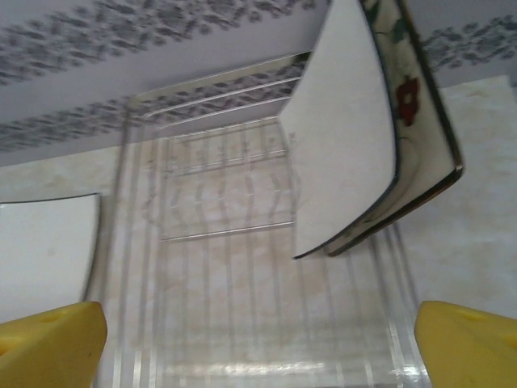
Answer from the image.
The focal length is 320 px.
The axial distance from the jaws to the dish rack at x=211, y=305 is 0.248 metres.
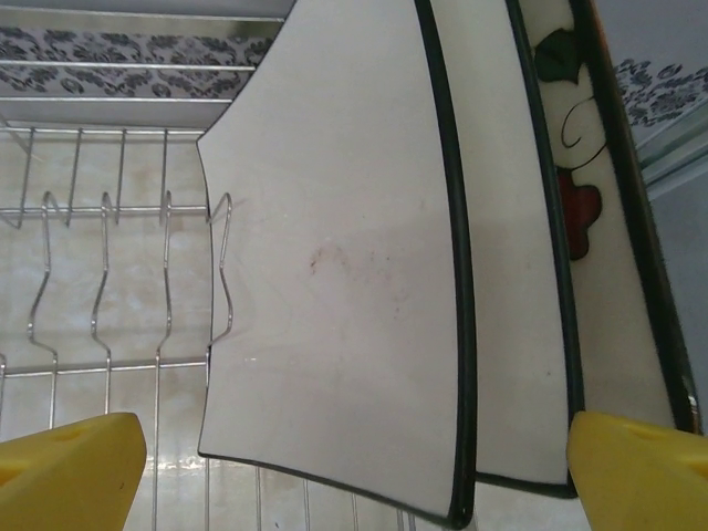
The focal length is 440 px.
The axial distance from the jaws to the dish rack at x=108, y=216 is 0.240 metres.
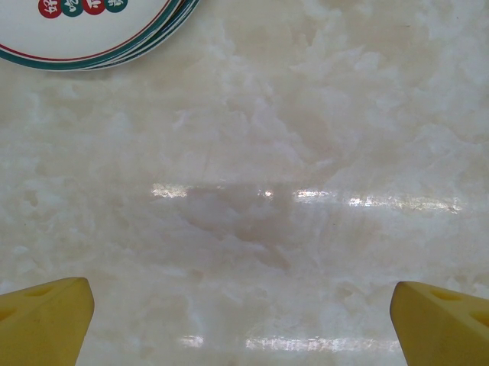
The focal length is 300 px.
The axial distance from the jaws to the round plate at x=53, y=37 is 0.171 metres.
